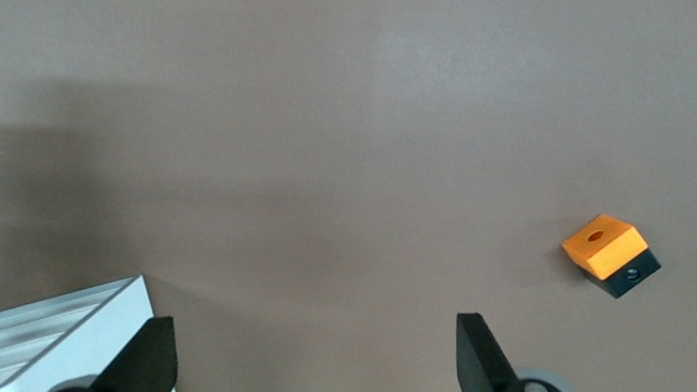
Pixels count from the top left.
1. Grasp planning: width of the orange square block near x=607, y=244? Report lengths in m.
0.082
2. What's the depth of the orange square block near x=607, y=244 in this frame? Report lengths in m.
0.598
